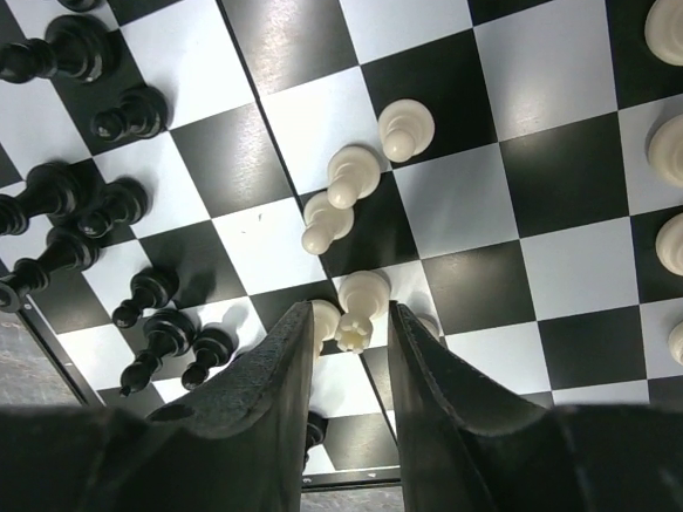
depth to the surface at 374,275 ... 17 centimetres.
lens-to-surface at 296,444 distance ... 10 centimetres.
the surface at 492,124 to the surface at 383,87 dist ... 3 centimetres.
sensor-to-surface at 492,124 distance ... 14 centimetres.
range to the surface at 520,247 ... 16 centimetres.
the surface at 472,40 camera distance ... 13 centimetres.
the surface at 383,87 depth value ... 14 centimetres.
